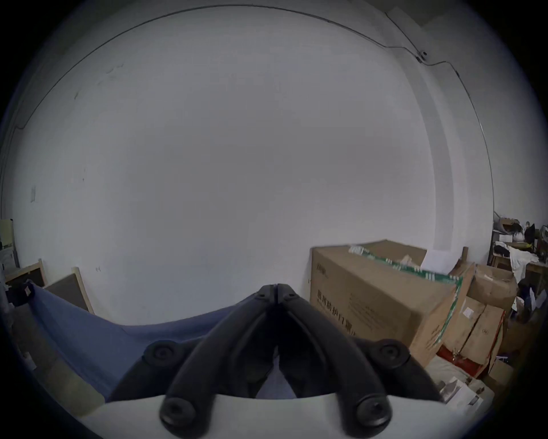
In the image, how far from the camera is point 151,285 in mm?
633

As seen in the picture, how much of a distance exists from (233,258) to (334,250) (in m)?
0.475

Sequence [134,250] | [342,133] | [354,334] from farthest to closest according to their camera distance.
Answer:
[342,133]
[134,250]
[354,334]

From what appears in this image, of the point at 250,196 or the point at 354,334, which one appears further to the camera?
the point at 250,196

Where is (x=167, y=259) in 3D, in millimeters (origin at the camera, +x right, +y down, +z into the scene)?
(-503, 189, 647)

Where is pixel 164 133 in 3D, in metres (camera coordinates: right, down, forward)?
(-0.527, -0.417, 0.590)

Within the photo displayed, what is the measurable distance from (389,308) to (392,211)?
77.5 centimetres

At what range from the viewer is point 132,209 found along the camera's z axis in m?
0.590

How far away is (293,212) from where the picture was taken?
29.32 inches

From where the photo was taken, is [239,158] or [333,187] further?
[333,187]

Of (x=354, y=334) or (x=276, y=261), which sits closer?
(x=354, y=334)

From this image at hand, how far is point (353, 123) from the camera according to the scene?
754 millimetres

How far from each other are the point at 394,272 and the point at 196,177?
33.43 inches

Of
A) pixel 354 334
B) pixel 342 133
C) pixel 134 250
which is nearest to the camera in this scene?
pixel 354 334

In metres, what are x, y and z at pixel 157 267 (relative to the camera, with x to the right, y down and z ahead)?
(-0.565, 0.234, 0.638)

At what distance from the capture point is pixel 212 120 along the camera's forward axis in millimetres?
632

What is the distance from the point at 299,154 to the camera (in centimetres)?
72.1

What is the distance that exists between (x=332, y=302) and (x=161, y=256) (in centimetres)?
79.0

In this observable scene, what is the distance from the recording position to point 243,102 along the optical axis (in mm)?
647

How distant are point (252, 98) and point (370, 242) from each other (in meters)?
1.013

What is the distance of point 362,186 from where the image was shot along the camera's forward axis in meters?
0.795

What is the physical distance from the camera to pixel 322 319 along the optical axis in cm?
6.7

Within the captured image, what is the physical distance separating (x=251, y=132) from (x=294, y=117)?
23.4 centimetres
